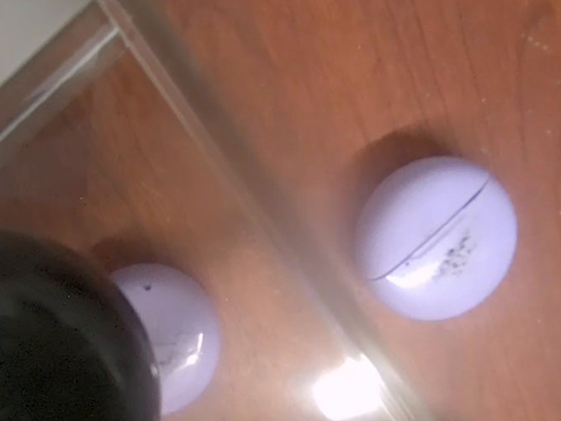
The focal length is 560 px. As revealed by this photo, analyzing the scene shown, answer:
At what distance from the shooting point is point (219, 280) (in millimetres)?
199

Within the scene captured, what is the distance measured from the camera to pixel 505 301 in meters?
0.22

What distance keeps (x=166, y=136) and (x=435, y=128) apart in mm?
89

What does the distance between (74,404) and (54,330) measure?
0.01 m

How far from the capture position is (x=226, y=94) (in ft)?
0.62

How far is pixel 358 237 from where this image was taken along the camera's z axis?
198 mm

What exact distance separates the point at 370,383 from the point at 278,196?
7.8 centimetres

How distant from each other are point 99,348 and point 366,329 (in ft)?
0.44

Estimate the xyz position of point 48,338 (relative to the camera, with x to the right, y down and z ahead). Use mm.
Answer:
(-33, 17, 75)

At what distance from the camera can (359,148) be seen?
200 mm

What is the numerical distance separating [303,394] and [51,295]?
0.498ft

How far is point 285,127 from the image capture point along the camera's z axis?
0.636 ft

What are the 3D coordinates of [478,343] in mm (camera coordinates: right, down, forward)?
(71, 47, 223)

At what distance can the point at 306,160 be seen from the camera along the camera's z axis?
0.647ft

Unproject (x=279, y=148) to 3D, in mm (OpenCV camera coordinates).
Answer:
(-2, -19, 195)

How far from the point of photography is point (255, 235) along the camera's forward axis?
19.8 cm

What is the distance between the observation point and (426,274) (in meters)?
0.19

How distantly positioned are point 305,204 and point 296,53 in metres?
0.05
